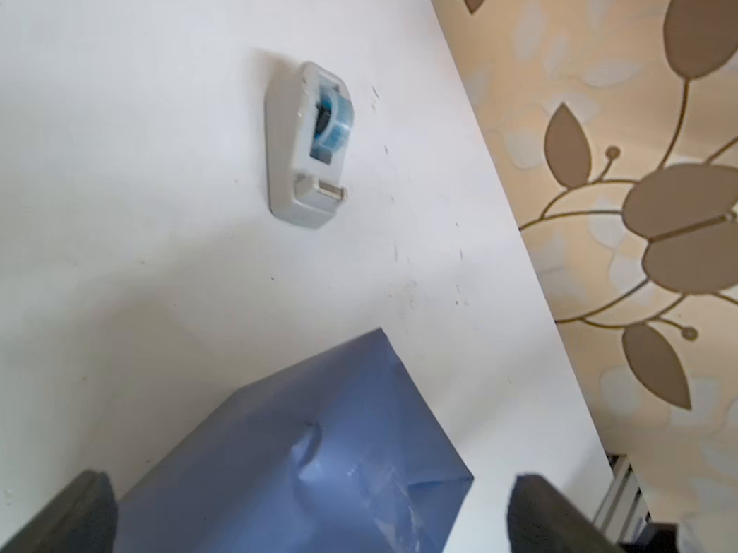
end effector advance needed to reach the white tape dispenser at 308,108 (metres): 0.302
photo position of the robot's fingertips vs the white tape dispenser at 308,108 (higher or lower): lower
